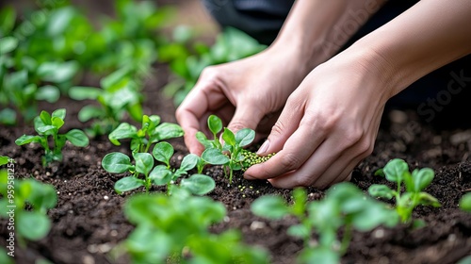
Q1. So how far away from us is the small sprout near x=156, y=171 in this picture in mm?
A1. ~698 mm.

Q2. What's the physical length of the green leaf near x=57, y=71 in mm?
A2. ~47 mm.

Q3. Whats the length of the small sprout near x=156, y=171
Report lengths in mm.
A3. ~91 mm.

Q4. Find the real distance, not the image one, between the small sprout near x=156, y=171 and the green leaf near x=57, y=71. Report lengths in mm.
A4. ~347 mm.

